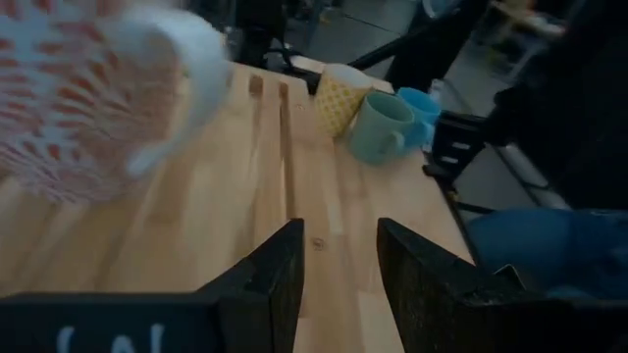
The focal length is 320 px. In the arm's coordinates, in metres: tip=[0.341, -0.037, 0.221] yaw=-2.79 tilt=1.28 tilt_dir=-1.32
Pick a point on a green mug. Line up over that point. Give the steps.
Green mug: at (385, 121)
Where the gripper would land: (299, 317)
Error right in the picture ≈ 0.133 m
Error up in the picture ≈ 0.360 m
Picture right, in the arm's axes = (cos(yaw), sin(yaw)) = (cos(-2.79), sin(-2.79)) = (-0.939, -0.344)
Picture up, in the arm's axes = (-sin(yaw), cos(yaw)) = (0.344, -0.939)
Move = error right × picture right + error up × picture up = 0.133 × (-0.939, -0.344) + 0.360 × (0.344, -0.939) = (-0.001, -0.384) m
Goal = tip + move = (0.341, -0.037) + (-0.001, -0.384) = (0.340, -0.421) m
Length of the move = √((-0.001)² + (-0.384)²) = 0.384 m
Lined up before the move (within 0.02 m)? 0.384 ≥ 0.02, so no
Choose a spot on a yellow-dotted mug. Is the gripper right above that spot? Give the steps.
Yellow-dotted mug: at (345, 83)
Where the gripper would land: (299, 317)
Error right in the picture ≈ 0.066 m
Error up in the picture ≈ 0.410 m
Picture right, in the arm's axes = (cos(yaw), sin(yaw)) = (cos(-2.79), sin(-2.79)) = (-0.939, -0.344)
Picture up, in the arm's axes = (-sin(yaw), cos(yaw)) = (0.344, -0.939)
Move = error right × picture right + error up × picture up = 0.066 × (-0.939, -0.344) + 0.410 × (0.344, -0.939) = (0.079, -0.408) m
Goal = tip + move = (0.341, -0.037) + (0.079, -0.408) = (0.420, -0.445) m
Length of the move = √(0.079² + (-0.408)²) = 0.416 m
Lined up (within 0.02 m)? 0.416 ≥ 0.02, so no
